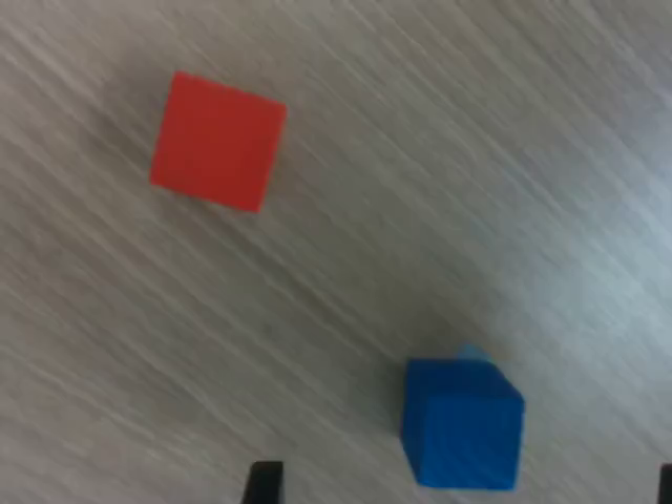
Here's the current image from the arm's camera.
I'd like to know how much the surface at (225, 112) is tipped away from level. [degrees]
2
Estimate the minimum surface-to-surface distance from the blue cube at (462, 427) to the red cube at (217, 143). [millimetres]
61
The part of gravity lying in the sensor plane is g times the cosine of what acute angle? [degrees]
78
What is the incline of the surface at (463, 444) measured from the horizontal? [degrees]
1
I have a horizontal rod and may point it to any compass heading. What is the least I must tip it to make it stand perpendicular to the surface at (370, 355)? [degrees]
90
